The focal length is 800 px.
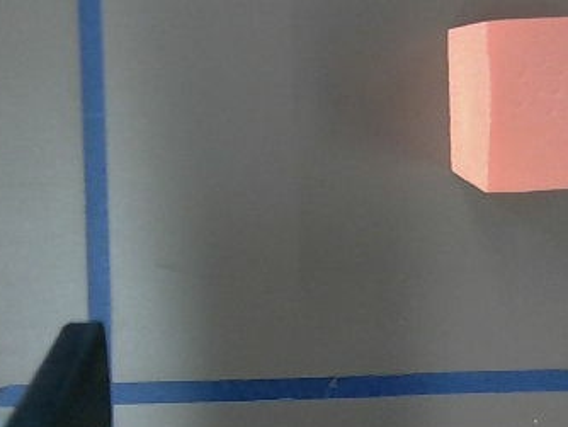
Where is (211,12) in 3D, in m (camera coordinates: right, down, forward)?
(-0.030, -0.084, 0.327)

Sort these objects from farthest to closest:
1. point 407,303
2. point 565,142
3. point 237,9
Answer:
point 407,303 > point 237,9 > point 565,142

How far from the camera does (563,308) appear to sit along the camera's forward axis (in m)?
0.349

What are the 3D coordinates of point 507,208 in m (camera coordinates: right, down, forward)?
(0.096, -0.002, 0.341)

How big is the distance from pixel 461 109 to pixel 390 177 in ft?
0.144

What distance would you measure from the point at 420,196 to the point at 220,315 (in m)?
0.101

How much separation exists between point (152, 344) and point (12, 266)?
0.226 ft

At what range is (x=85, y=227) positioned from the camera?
1.125 ft

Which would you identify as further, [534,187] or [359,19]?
[359,19]

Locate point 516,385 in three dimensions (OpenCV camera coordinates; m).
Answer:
(0.101, 0.075, 0.354)

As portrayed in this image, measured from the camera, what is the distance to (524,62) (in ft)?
0.890

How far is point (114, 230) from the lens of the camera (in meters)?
0.343

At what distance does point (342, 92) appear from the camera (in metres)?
0.333

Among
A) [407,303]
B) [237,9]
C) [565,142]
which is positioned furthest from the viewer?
[407,303]

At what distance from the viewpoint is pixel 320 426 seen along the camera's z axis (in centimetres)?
35.8

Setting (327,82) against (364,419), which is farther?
(364,419)

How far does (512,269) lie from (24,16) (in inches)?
9.19

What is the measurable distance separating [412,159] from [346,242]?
0.046m

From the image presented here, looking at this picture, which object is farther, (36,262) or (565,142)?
(36,262)

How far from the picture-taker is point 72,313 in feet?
1.148

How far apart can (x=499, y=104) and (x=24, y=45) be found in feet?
0.638

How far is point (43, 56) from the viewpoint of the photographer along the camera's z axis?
0.330 meters

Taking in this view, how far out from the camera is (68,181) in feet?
1.115
